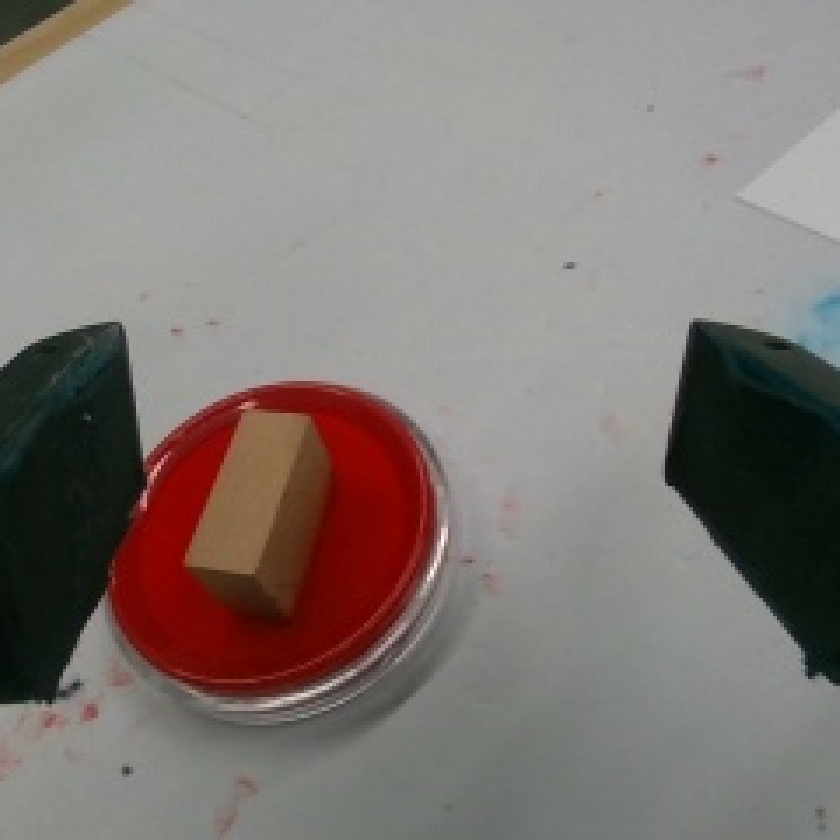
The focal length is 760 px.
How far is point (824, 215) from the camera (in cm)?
19.9
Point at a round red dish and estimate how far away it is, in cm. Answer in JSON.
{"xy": [229, 656], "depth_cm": 15.4}
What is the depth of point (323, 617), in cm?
15.4
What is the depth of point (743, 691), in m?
0.139
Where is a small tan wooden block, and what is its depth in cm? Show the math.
Location: (250, 547)
Opposite edges: (232, 605), (296, 413)
Size in the image = sqrt((296 - 232)**2 + (605 - 413)**2) = 202 px
Physical size ~ 4.1 cm
Distance from the camera = focal length * physical size / size in the image = 760 * 4.1 / 202 = 15.4 cm
